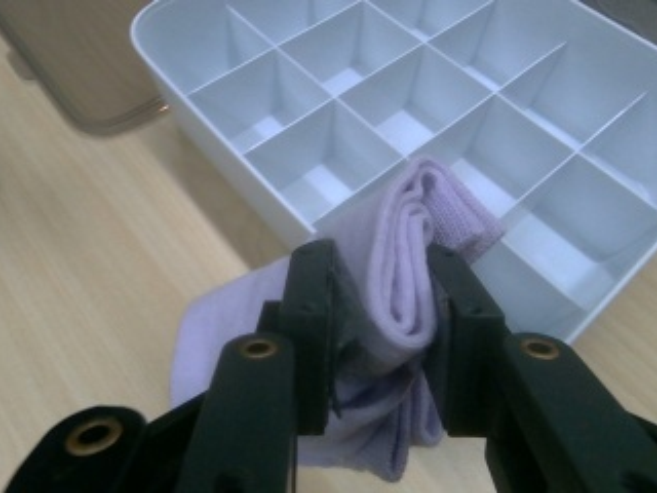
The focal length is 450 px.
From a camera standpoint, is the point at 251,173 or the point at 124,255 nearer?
the point at 251,173

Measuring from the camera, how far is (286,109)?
0.336 meters

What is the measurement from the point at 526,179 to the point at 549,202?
0.021 metres

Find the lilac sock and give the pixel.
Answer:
(405, 263)

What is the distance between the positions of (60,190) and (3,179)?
1.74 inches

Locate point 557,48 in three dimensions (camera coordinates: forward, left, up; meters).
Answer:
(0.297, -0.154, 0.133)

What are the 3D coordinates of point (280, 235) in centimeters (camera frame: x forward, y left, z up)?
(28.1, 3.0, 0.7)

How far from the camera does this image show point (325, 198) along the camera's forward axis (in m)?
0.306

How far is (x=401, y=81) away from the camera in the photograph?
31.5 cm

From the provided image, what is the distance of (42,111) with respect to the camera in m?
0.345

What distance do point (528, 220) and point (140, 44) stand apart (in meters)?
0.275

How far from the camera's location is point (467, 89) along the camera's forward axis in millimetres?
292

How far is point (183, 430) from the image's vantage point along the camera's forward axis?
0.203 feet

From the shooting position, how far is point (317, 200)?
305mm

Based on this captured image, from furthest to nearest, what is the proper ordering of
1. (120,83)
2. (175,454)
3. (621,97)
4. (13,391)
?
(120,83)
(621,97)
(13,391)
(175,454)

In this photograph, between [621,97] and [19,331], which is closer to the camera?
[19,331]

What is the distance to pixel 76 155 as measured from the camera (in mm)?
326

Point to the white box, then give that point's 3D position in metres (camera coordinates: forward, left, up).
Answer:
(204, 128), at (0.246, 0.068, 0.065)

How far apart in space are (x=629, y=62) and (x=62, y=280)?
38.1cm
